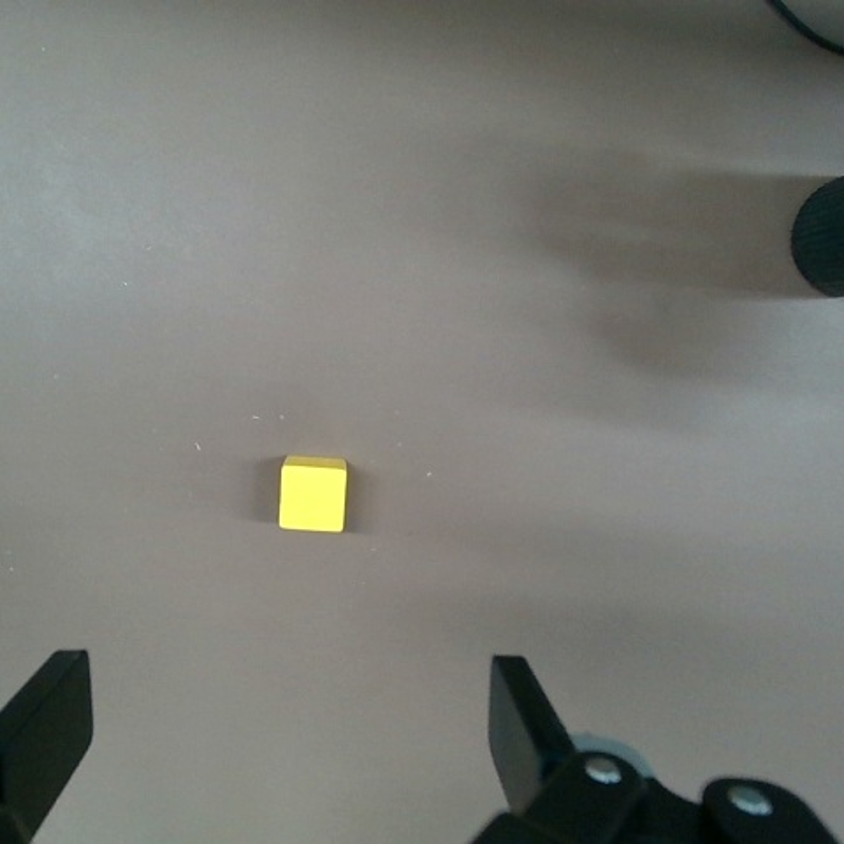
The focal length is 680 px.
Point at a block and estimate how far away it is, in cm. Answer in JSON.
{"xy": [315, 496], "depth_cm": 51.6}
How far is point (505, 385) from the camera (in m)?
0.559
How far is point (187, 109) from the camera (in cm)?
53.2
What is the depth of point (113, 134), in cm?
53.4
